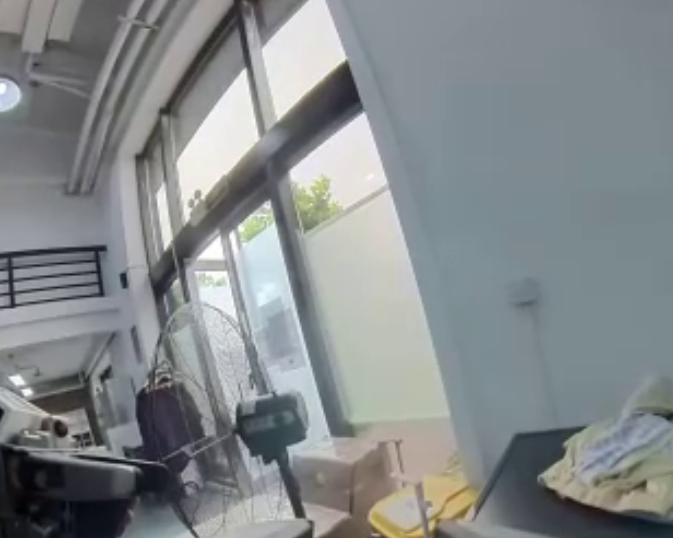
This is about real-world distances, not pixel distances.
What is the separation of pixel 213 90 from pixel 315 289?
242.1 cm

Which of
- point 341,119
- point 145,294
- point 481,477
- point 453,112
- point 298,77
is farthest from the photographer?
point 145,294

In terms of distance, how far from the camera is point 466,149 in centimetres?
116.2

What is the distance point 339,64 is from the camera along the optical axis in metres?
1.899

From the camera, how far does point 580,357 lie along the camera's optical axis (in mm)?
851

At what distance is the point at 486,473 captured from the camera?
1007 mm

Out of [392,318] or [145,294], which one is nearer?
[392,318]

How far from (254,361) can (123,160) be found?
3744mm

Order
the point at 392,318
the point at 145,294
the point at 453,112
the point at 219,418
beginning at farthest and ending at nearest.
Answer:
1. the point at 145,294
2. the point at 219,418
3. the point at 392,318
4. the point at 453,112

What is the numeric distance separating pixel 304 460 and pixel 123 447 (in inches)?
143.75

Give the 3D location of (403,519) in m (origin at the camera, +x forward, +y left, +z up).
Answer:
(0.911, -0.225, -0.864)

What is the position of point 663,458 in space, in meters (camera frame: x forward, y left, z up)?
(0.318, -0.526, -0.266)

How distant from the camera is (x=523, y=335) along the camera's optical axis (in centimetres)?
98.5

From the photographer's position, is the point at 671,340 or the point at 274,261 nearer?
the point at 671,340

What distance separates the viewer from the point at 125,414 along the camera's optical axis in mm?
3935

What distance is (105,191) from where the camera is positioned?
474.9 cm

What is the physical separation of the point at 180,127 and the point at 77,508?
4.256m

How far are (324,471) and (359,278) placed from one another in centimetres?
107.4

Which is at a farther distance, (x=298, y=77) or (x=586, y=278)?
(x=298, y=77)

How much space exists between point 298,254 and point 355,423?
3.814ft

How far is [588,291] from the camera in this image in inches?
33.70

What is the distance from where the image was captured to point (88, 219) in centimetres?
475.0

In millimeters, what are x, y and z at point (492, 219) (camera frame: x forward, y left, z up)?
(1087, -529, 188)
